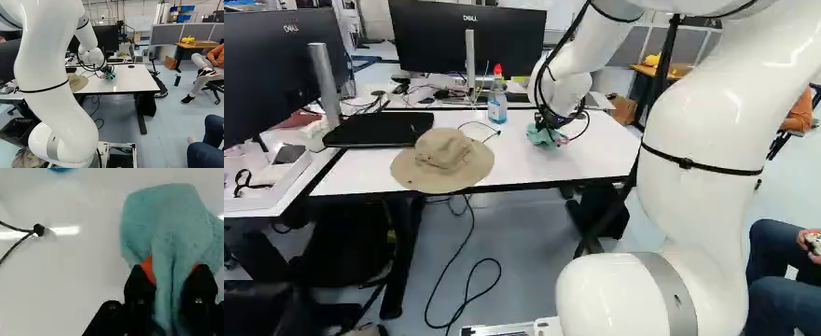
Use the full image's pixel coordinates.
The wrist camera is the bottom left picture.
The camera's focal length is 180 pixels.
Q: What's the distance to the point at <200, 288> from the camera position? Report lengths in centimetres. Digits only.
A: 11.4
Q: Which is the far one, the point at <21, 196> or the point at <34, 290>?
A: point at <21, 196>
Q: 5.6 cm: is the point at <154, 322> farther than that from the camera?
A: Yep.
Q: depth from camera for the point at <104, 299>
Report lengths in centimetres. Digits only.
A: 25.0
